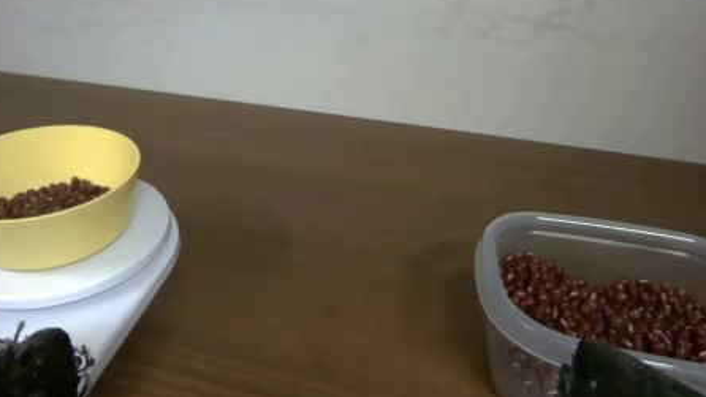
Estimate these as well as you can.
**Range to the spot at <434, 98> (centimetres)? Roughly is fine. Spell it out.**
Sixty centimetres.

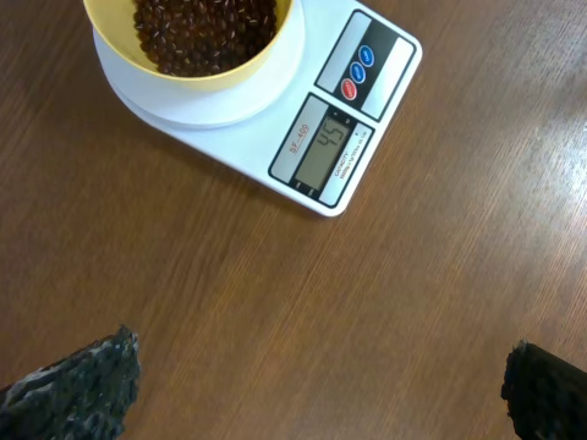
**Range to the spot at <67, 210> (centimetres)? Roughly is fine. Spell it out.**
Thirty-one centimetres.

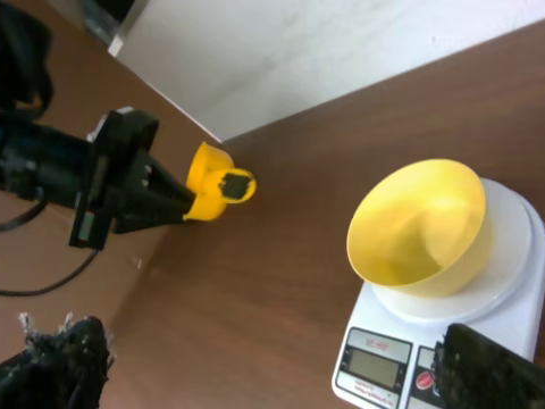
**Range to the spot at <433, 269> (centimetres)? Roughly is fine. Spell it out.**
Thirty centimetres.

